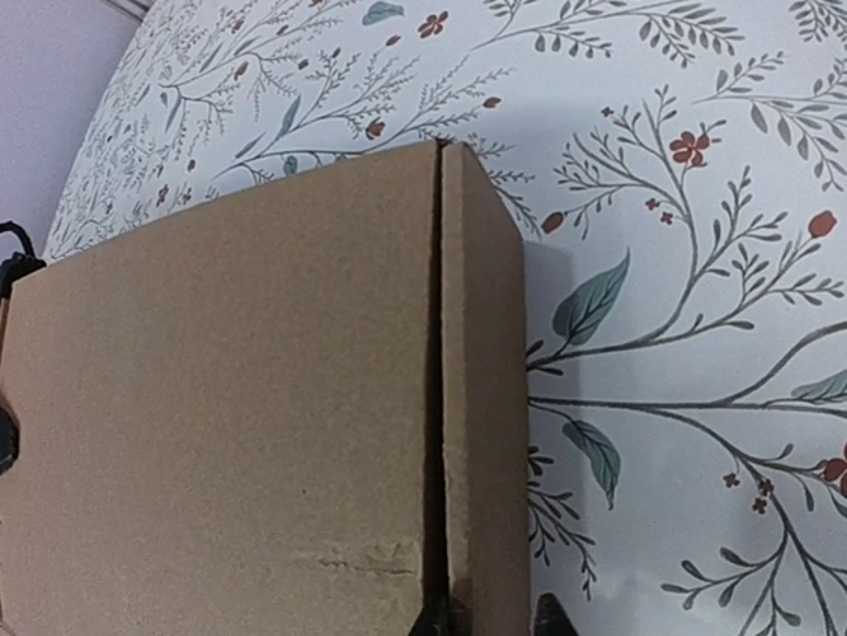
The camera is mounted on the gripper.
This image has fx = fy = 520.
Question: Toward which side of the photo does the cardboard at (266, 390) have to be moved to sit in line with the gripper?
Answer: right

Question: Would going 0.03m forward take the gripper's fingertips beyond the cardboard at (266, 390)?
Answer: no

